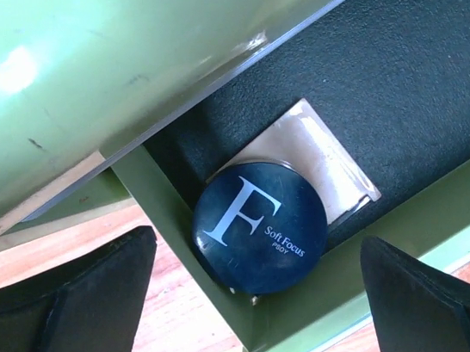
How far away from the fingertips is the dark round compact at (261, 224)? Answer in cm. 2.3
